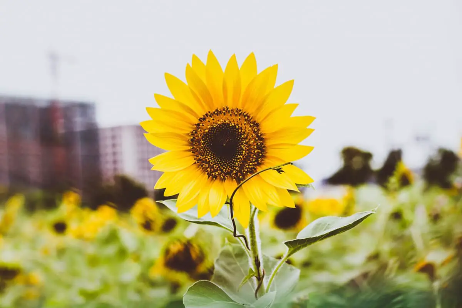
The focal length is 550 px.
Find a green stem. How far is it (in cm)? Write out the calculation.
Location: (255, 251)
Edge pixels: (253, 208), (257, 297)
Span in pixels = √((257 - 253)² + (297 - 208)²) = 89 px
Real span ≈ 8.5 cm
Depth = focal length × real span / span in pixels = 550 × 8.5 / 89 = 52.5 cm
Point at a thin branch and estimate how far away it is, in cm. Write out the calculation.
Location: (238, 187)
Edge pixels: (233, 235), (270, 166)
Span in pixels = √((270 - 233)² + (235 - 166)²) = 78 px
Real span ≈ 7.1 cm
Depth = focal length × real span / span in pixels = 550 × 7.1 / 78 = 50.1 cm
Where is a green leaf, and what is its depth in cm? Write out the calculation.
Location: (325, 229)
Edge pixels: (286, 245), (375, 209)
Span in pixels = √((375 - 286)² + (245 - 209)²) = 96 px
Real span ≈ 8.9 cm
Depth = focal length × real span / span in pixels = 550 × 8.9 / 96 = 51.0 cm
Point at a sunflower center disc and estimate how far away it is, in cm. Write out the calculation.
Location: (228, 143)
Edge pixels: (198, 122), (259, 164)
Span in pixels = √((259 - 198)² + (164 - 122)²) = 74 px
Real span ≈ 7.3 cm
Depth = focal length × real span / span in pixels = 550 × 7.3 / 74 = 54.3 cm
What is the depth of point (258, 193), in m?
0.494
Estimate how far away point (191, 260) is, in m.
0.801
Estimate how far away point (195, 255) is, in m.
0.791
